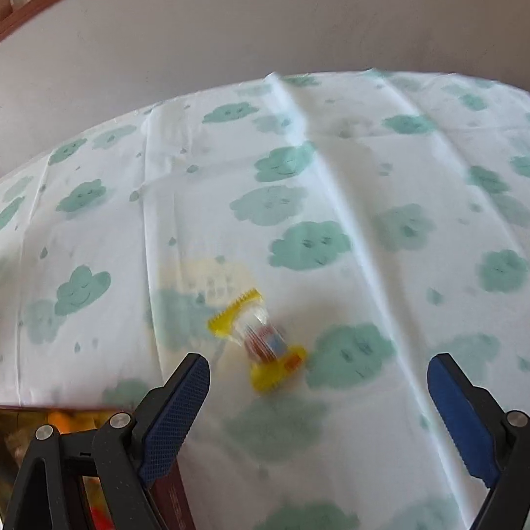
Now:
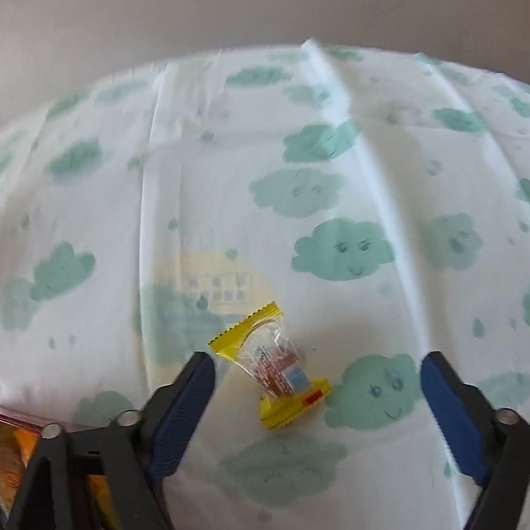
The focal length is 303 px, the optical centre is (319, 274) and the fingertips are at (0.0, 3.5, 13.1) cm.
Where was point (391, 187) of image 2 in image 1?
[345, 191]
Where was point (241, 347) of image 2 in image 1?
[233, 326]
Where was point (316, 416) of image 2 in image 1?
[298, 379]
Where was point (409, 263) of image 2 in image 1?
[366, 249]
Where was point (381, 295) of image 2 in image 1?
[344, 278]
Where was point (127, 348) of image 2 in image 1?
[142, 341]
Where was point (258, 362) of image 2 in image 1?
[246, 336]
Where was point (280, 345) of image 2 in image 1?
[263, 322]
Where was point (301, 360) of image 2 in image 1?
[281, 332]
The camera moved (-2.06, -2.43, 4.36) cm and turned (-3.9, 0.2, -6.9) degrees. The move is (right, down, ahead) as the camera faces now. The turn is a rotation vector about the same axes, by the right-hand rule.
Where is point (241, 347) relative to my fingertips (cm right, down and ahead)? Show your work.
Same point in image 1: (233, 326)
Lens distortion: small
With the camera's turn undone = (233, 326) rotated by (3.9, -0.2, 6.9) degrees = (228, 294)
Disparity in y = 294 - 347 = -53 px
Pixels from centre = 294 - 274 = 20 px
Depth = (focal length × move down - pixels from centre × move ahead) / disparity = (303 × (-2.43) - 20 × 4.36) / (-53) = (-736.29 - 87.2) / (-53) = -823.49 / (-53) = 15.5 cm
Right of the camera ≈ -4.1 cm
Down from the camera ≈ 3.9 cm
Offset = (right, down, depth) - fingertips = (-4.1, 3.9, 15.5) - (0.0, 3.5, 13.1) = (-4.1, 0.4, 2.4) cm
If I closed now, would that point be between the fingertips? no
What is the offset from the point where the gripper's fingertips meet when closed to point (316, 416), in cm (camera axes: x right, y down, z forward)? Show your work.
Same point in image 1: (298, 379)
Lens distortion: too large to triangulate
Depth ≈ 15.8 cm
Right of the camera ≈ -0.2 cm
Down from the camera ≈ 8.0 cm
Offset = (right, down, depth) - fingertips = (-0.2, 8.0, 15.8) - (0.0, 3.5, 13.1) = (-0.2, 4.5, 2.7) cm
If I closed now, would that point be between the fingertips? no
